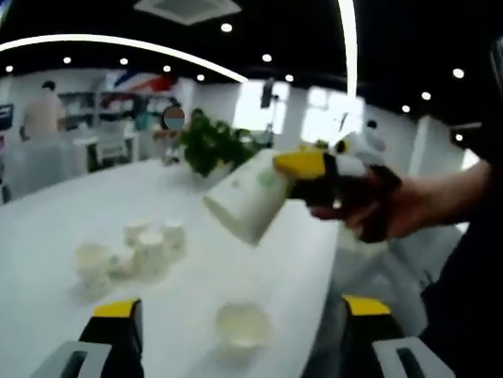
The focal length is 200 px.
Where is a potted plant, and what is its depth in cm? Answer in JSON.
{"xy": [213, 144], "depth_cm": 73.3}
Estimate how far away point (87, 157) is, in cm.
212.9
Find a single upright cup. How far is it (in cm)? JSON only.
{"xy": [242, 326], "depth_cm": 22.0}
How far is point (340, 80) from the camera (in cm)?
355.3
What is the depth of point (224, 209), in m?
0.168
